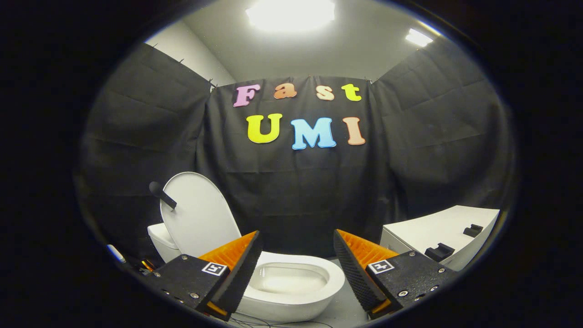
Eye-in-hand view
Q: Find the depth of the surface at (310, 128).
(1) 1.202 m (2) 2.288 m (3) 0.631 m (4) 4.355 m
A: (1)
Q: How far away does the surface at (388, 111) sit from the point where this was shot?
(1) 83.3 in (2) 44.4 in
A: (2)
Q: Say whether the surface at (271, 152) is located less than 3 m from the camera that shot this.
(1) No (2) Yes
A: (2)
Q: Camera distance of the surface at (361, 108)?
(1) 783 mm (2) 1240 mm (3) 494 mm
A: (2)
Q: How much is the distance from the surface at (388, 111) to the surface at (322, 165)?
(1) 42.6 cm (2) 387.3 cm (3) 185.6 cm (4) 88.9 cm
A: (4)
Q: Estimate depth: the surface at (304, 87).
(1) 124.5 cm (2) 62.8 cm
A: (1)
